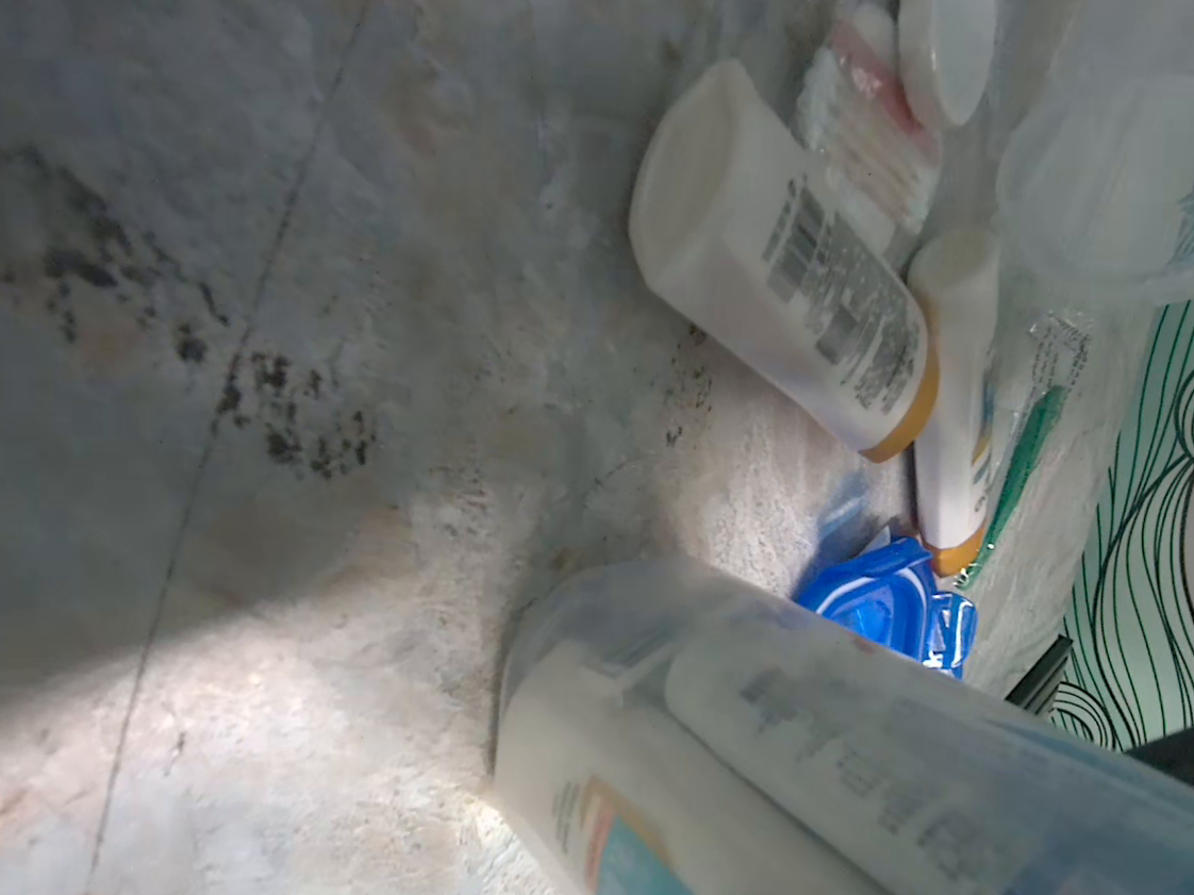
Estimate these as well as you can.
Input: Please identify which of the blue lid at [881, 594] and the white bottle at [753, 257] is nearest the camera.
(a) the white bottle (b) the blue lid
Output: a
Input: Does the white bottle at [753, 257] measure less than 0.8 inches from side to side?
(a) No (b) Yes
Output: a
